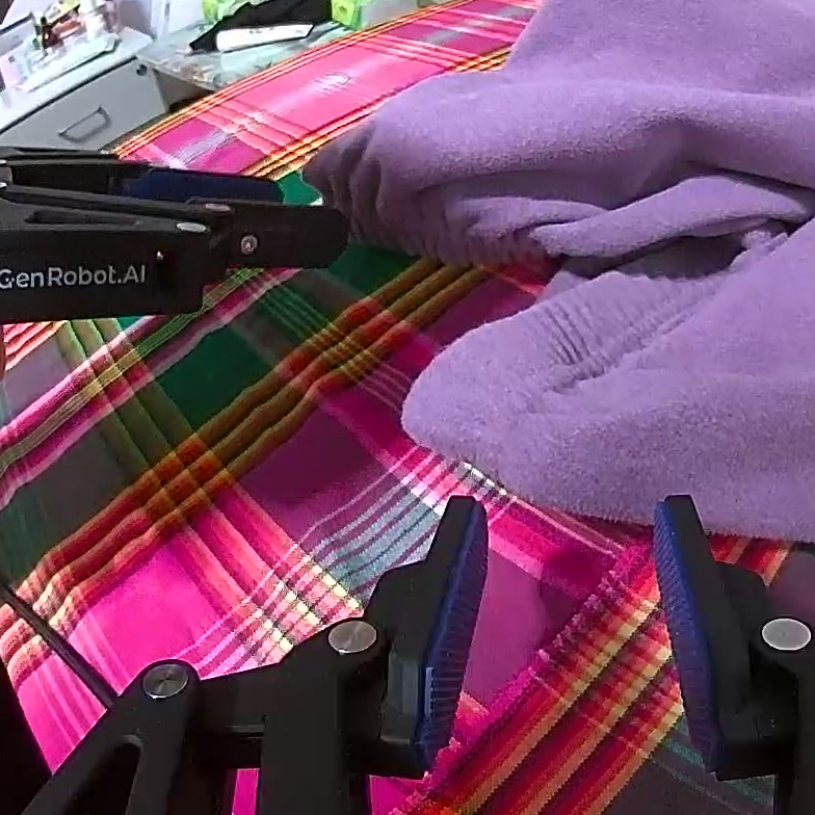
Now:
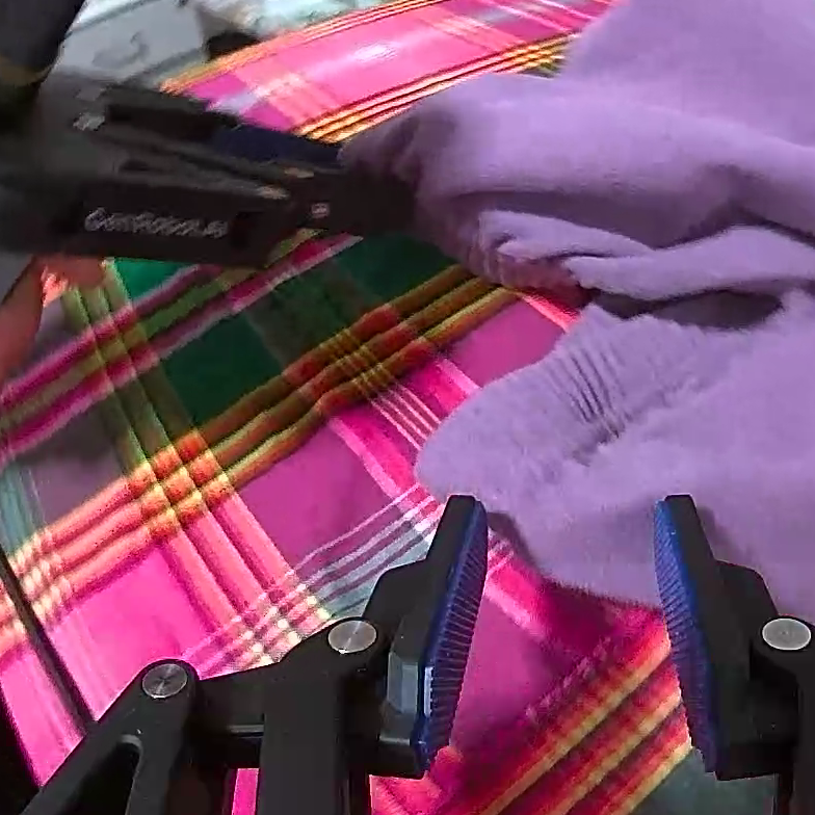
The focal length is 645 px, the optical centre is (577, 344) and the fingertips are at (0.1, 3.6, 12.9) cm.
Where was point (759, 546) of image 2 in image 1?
[744, 456]
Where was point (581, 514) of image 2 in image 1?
[565, 436]
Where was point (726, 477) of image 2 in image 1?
[702, 394]
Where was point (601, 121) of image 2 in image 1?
[545, 97]
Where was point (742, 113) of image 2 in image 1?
[681, 72]
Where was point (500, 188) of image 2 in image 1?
[458, 176]
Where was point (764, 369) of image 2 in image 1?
[732, 301]
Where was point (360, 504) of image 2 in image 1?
[356, 476]
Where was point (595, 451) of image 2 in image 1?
[574, 386]
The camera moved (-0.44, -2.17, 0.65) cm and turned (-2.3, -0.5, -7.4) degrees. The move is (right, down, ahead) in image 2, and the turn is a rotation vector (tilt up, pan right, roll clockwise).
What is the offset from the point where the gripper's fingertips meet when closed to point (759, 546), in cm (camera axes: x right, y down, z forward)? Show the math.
Match in image 1: (744, 456)
Lens distortion: too large to triangulate
Estimated depth ≈ 14.4 cm
Right of the camera ≈ 4.3 cm
Down from the camera ≈ 4.8 cm
From the fingertips = (right, down, depth) − fingertips = (4.3, 4.8, 14.4) − (0.1, 3.6, 12.9) = (4.2, 1.2, 1.5) cm
Is that point where the fingertips would close? maybe
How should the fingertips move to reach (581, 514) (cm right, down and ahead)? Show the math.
Match in image 1: (565, 436)
Lens distortion: small
Without the rotation = (565, 436) rotated by (2.3, 0.5, 7.4) degrees = (561, 408)
Shift in y = 408 − 514 = -106 px
Pixels from centre = 408 − 344 = 64 px
Depth = (focal length × move down − pixels from centre × move ahead) / shift = (645 × (-2.17) − 64 × 0.65) / (-106) = (-1399.65 − 41.6) / (-106) = -1441.25 / (-106) = 13.6 cm
Right of the camera = (x − centre x) × depth / focal length = (581 − 577) × 13.6 / 645 = 0.1 cm
Down from the camera = (y − centre y) × depth / focal length = (514 − 344) × 13.6 / 645 = 3.6 cm
From the fingertips = (right, down, depth) − fingertips = (0.1, 3.6, 13.6) − (0.1, 3.6, 12.9) = (0.0, 0.0, 0.7) cm
Is that point where the fingertips would close? maybe
